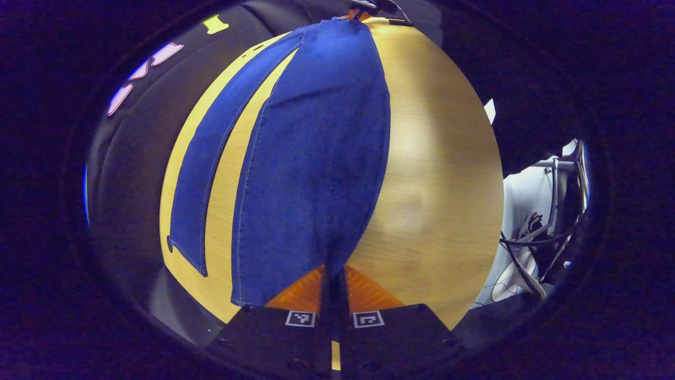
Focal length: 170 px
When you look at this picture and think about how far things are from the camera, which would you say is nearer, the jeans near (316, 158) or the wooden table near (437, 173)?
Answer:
wooden table
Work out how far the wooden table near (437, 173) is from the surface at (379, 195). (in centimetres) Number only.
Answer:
5.8
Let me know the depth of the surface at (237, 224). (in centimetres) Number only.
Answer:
18.4
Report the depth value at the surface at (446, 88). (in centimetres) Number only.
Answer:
14.0
